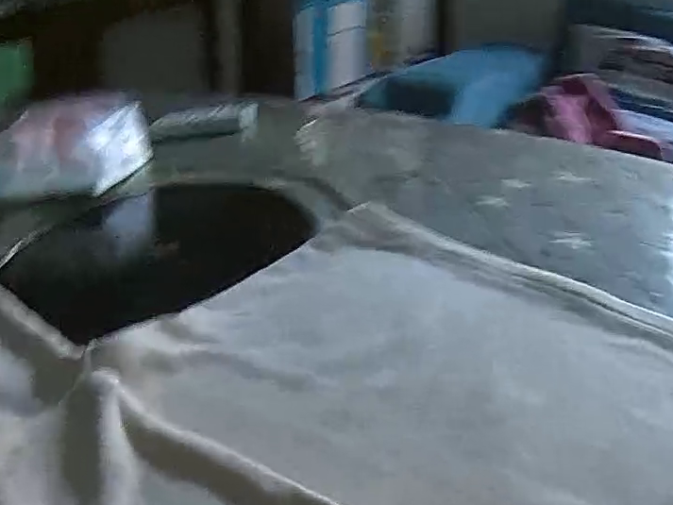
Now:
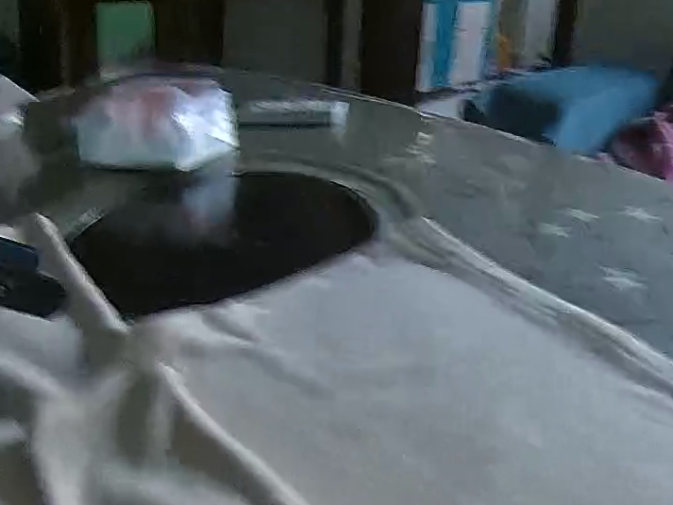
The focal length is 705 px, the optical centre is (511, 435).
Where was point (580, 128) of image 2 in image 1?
[473, 112]
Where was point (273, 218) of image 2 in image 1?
[202, 226]
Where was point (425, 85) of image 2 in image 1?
[304, 93]
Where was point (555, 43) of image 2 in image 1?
[436, 33]
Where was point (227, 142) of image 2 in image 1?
[142, 157]
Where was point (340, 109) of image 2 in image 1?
[248, 112]
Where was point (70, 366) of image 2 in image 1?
[28, 400]
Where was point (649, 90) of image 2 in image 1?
[535, 66]
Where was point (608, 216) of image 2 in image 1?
[542, 183]
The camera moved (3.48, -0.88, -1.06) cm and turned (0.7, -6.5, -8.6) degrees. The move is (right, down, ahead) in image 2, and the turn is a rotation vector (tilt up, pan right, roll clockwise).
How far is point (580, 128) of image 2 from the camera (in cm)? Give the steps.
Match in image 1: (473, 112)
Lens distortion: too large to triangulate
Depth ~ 140.3 cm
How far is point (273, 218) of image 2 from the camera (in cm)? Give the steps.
Match in image 1: (202, 226)
Lens distortion: too large to triangulate
Depth ~ 46.4 cm
